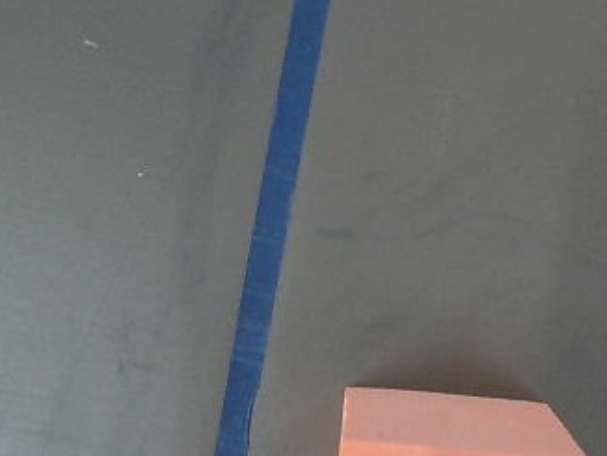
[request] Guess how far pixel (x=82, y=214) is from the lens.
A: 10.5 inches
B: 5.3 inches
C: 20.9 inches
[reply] A
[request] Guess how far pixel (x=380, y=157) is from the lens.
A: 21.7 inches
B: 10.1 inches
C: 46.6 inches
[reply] B
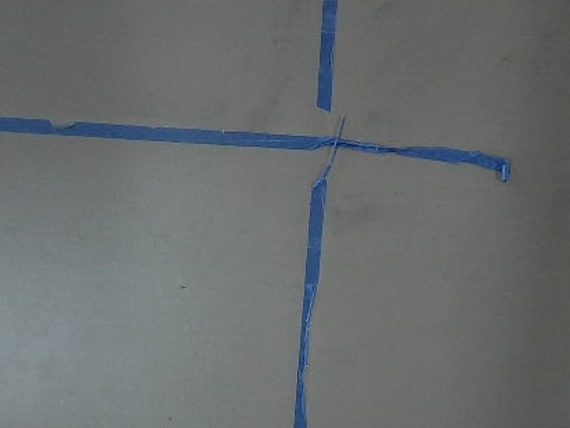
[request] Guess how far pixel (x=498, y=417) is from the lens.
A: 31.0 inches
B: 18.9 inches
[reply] B
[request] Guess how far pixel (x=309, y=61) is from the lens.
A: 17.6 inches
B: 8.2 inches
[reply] A
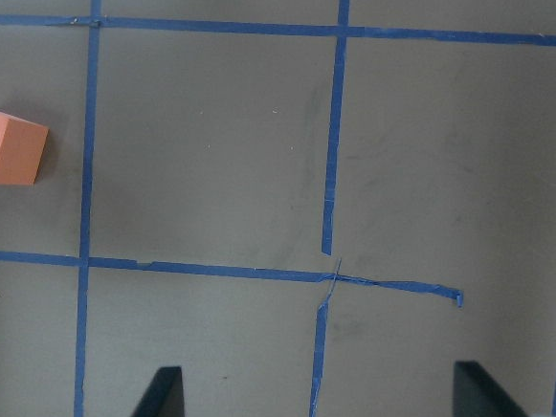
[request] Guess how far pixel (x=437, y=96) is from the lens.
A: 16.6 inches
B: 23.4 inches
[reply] A
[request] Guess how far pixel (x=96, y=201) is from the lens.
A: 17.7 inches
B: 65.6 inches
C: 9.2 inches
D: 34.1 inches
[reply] A
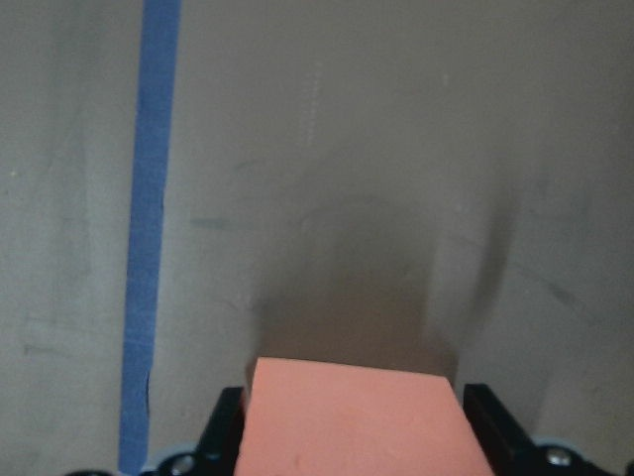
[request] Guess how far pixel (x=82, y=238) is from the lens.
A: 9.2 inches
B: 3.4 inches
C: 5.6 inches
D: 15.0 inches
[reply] C
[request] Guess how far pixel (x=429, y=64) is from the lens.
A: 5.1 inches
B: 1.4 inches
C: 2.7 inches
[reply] A
